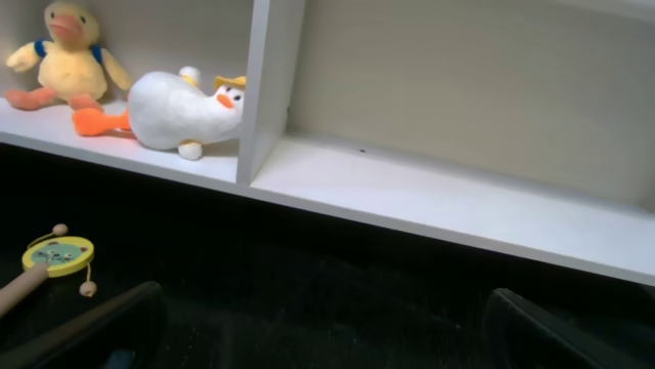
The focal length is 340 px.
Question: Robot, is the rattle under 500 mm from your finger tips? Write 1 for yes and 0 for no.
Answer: 1

